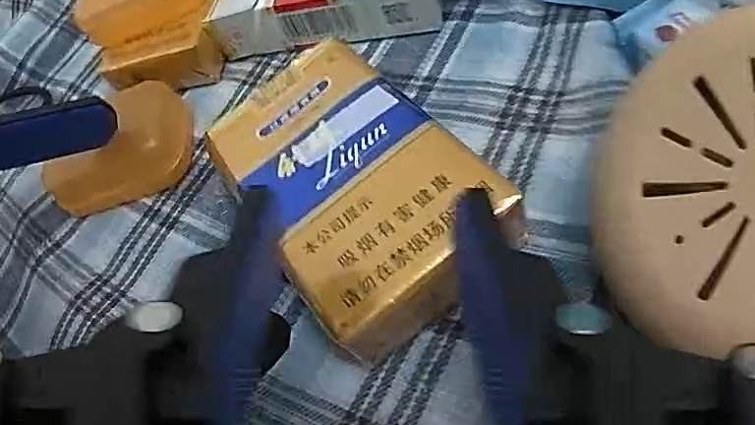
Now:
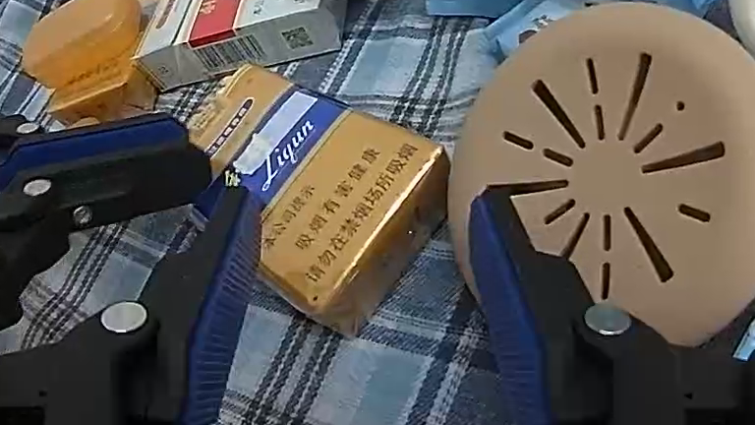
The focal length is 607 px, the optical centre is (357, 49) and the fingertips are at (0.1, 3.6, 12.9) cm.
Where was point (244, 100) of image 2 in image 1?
[319, 80]
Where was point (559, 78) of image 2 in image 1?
[721, 74]
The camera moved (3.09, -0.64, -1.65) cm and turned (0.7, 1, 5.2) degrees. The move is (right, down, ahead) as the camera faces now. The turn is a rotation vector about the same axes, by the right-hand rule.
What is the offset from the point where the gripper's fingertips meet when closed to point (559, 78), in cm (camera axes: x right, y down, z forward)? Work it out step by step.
Match in image 1: (721, 74)
Lens distortion: too large to triangulate
Depth by eye ~ 13.1 cm
Right of the camera = (x - centre x) * depth / focal length = (559 - 357) * 13.1 / 607 = 4.4 cm
Down from the camera = (y - centre y) * depth / focal length = (78 - 49) * 13.1 / 607 = 0.6 cm
Offset = (right, down, depth) - fingertips = (4.4, 0.6, 13.1) - (0.1, 3.6, 12.9) = (4.3, -3.0, 0.2) cm
Would closing now pinch that exact spot? no
